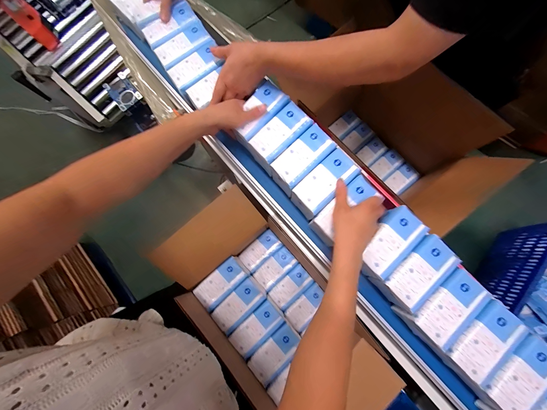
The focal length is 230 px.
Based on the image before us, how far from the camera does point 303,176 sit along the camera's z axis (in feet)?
1.38

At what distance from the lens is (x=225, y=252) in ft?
1.77

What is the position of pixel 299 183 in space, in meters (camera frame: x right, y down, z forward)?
(0.048, -0.040, 0.416)

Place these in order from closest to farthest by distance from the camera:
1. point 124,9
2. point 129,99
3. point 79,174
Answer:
1. point 79,174
2. point 124,9
3. point 129,99

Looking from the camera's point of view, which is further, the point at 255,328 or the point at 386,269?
the point at 255,328

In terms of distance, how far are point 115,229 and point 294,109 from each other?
1370 mm

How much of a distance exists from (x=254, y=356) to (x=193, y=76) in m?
0.60

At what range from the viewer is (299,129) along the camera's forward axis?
0.43 metres

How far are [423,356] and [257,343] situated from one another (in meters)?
0.33

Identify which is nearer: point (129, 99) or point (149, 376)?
point (149, 376)

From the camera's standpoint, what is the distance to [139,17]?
50.8cm

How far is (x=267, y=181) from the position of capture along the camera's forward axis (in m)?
0.51

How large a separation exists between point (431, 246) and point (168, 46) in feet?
2.09

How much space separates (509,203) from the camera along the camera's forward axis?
120.9 cm

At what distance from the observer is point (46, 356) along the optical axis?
185mm

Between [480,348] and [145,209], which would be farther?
[145,209]

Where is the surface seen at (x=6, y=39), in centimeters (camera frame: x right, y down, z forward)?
(-117.5, -72.9, 101.3)

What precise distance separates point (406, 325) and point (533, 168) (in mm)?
1460

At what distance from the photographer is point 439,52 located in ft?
1.01

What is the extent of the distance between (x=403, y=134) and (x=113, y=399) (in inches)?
29.86

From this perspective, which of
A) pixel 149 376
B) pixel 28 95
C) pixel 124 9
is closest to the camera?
pixel 149 376

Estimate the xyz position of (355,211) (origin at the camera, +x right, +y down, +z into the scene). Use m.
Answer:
(0.133, 0.010, 0.375)

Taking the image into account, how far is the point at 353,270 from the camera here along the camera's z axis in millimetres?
338
